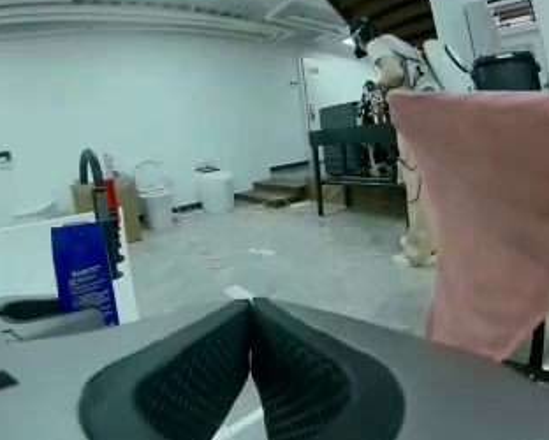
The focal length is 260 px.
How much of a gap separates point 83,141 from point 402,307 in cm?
341.0

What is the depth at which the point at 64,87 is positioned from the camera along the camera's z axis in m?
2.281

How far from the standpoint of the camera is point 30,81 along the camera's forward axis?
2031 millimetres

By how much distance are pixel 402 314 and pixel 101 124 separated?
3.411 m

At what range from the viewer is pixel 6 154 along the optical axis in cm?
206.1

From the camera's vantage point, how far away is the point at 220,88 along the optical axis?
3.511 m

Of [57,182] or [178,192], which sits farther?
[178,192]

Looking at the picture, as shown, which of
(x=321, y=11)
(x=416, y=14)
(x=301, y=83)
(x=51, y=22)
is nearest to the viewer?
(x=51, y=22)

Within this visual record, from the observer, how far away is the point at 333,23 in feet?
12.037

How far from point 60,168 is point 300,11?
12.890 feet

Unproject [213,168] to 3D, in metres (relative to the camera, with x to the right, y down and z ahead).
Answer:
(-0.875, -0.736, 3.706)

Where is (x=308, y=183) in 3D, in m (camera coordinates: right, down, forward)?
(0.443, -0.452, 3.371)

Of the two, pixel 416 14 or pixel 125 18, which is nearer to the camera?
pixel 125 18

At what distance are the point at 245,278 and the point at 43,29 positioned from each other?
3478 mm

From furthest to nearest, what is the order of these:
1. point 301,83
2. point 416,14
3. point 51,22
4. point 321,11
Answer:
point 301,83 → point 321,11 → point 416,14 → point 51,22

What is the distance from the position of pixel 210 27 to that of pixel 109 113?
6.039 feet

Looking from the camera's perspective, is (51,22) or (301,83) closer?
(51,22)

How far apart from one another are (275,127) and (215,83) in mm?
1261

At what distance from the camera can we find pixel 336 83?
15.858ft

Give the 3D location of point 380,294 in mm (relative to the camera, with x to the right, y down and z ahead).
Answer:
(539, 390, 1334)

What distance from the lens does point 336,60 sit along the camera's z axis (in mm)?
4737

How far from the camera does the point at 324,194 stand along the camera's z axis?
10.219 feet

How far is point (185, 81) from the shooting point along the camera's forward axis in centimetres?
317.2
